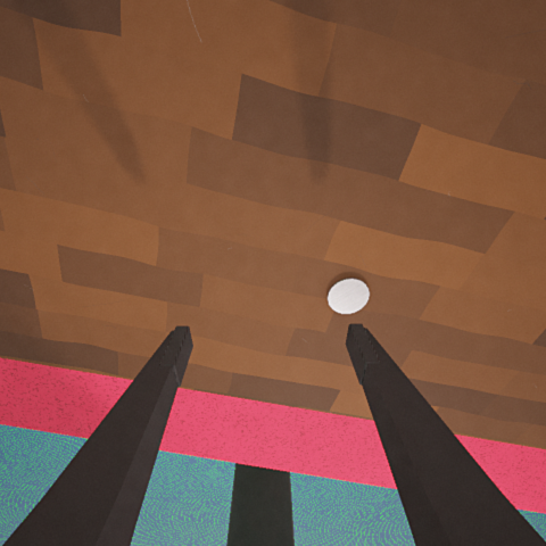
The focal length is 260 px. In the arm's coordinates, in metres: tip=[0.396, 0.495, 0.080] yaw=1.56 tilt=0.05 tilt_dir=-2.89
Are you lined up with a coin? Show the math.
Coin: pixel (348, 295)
Where the gripper would land: (269, 293)
Error right in the picture ≈ 0.044 m
Error up in the picture ≈ 0.000 m
Picture right, in the arm's axes = (cos(yaw), sin(yaw)) = (cos(1.56), sin(1.56)) = (0.011, 1.000)
Picture up, in the arm's axes = (-sin(yaw), cos(yaw)) = (-1.000, 0.011)
Move = error right * picture right + error up * picture up = 0.044 * (0.011, 1.000) + 0.000 * (-1.000, 0.011) = (0.000, 0.044) m
New position = tip + move = (0.396, 0.495) + (0.000, 0.044) = (0.396, 0.539) m
Length of the move = sqrt(0.000^2 + 0.044^2) = 0.044 m
Lined up (within 0.02 m)? 0.044 >= 0.02, so no
